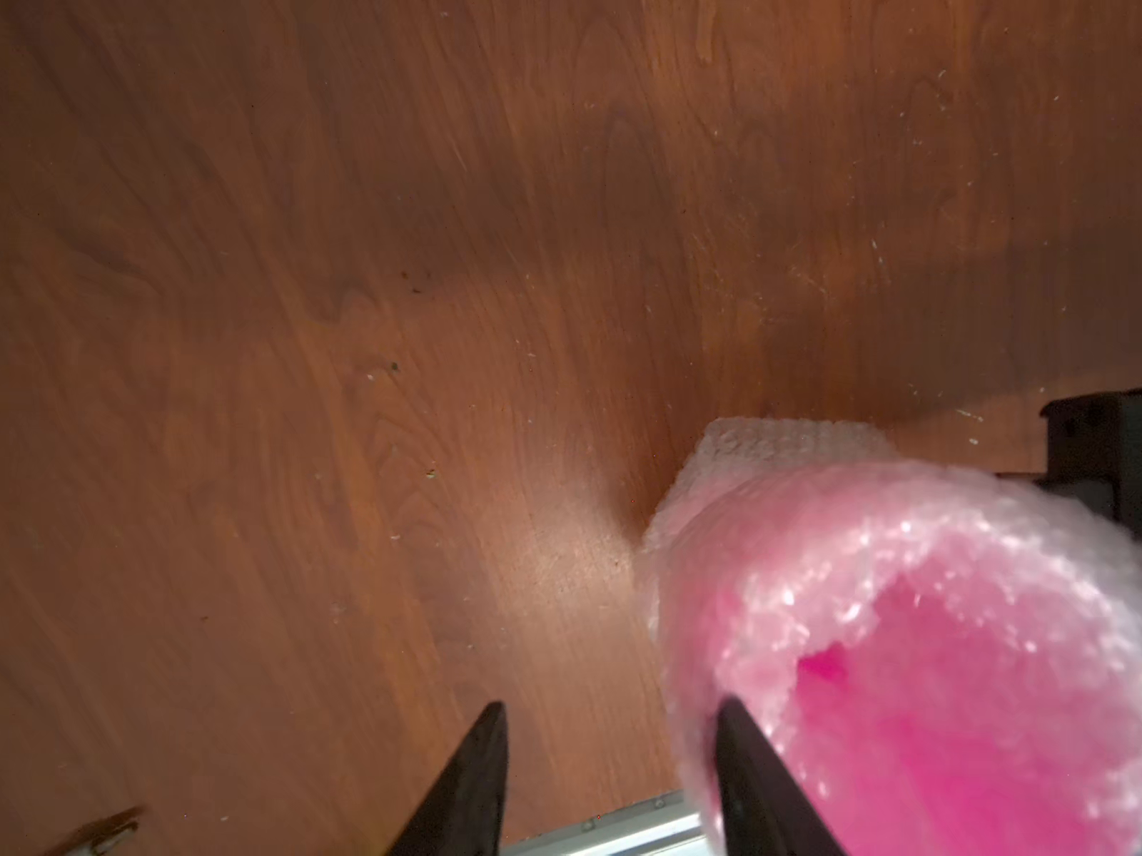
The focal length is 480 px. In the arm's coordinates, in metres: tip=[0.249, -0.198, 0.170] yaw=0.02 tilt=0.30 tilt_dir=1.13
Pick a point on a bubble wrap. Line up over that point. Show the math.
Bubble wrap: at (1047, 732)
Where the gripper would land: (576, 481)
Gap right in the image ≈ 0.082 m
Gap up in the image ≈ -0.004 m
Image right, in the arm's axes = (cos(yaw), sin(yaw)) = (cos(0.02), sin(0.02)) = (1.000, 0.020)
Image up, in the arm's axes = (-sin(yaw), cos(yaw)) = (-0.020, 1.000)
Move = gap right * image right + gap up * image up = 0.082 * (1.000, 0.020) + (-0.004) * (-0.020, 1.000) = (0.082, -0.002) m
Target = tip + move = (0.249, -0.198) + (0.082, -0.002) = (0.331, -0.200) m
Distance to move = sqrt(0.082^2 + (-0.002)^2) = 0.082 m
Lined up before the move (within 0.02 m)? 0.082 >= 0.02, so no
